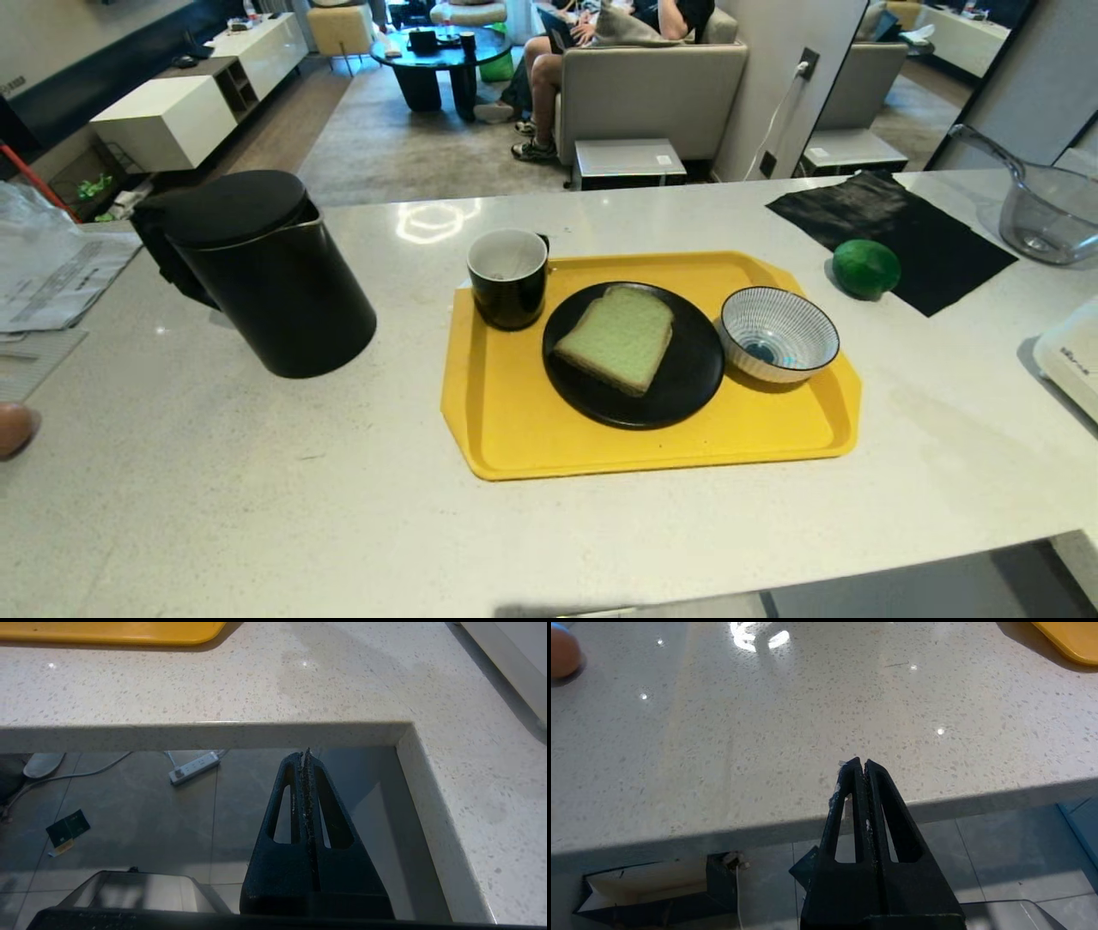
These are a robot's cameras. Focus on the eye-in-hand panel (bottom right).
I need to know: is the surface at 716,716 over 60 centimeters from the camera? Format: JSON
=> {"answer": false}
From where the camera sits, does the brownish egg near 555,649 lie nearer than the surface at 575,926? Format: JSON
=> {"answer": true}
